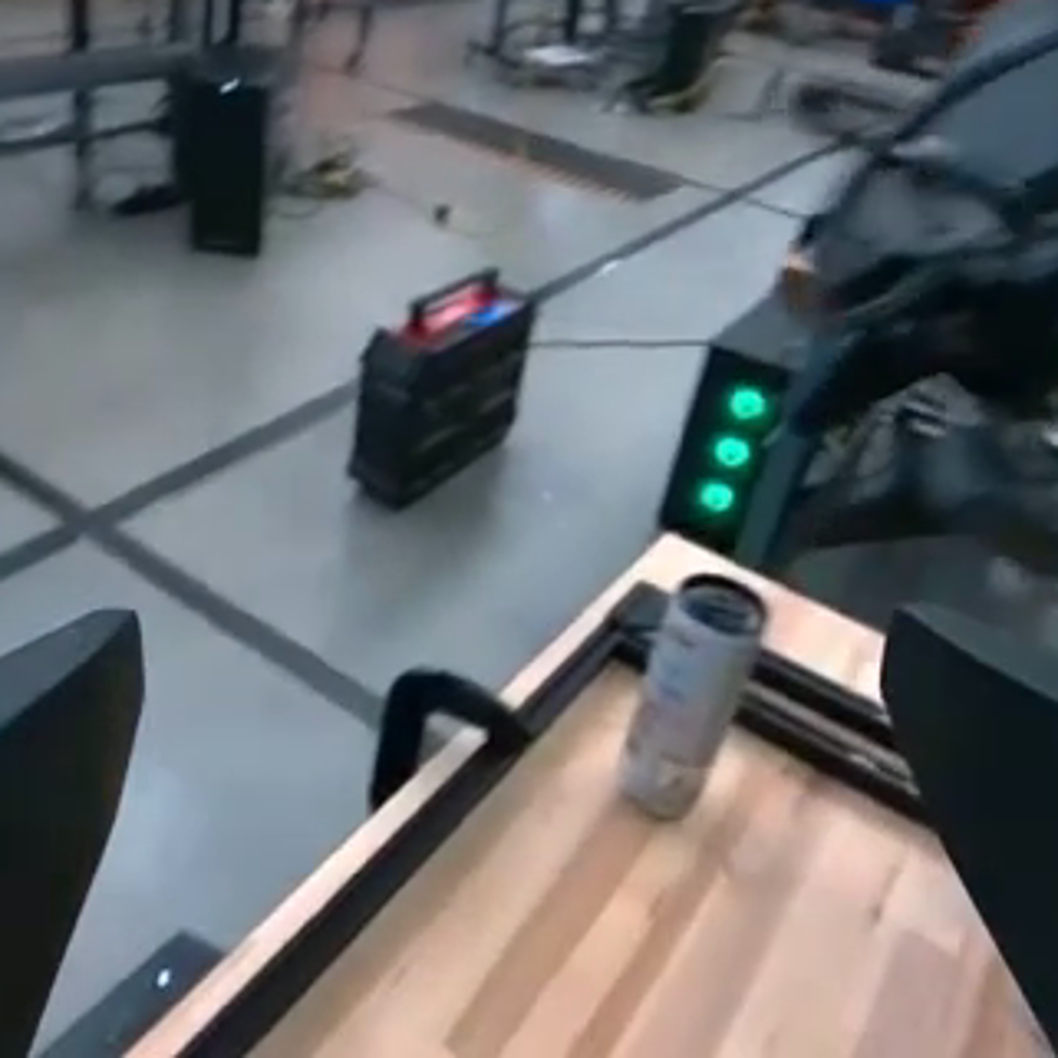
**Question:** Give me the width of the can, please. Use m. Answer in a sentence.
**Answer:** To fit around the can, the fingers should spread 0.055 m.

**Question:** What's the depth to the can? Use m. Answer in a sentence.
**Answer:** The z-distance from the camera to the can is 0.606 m.

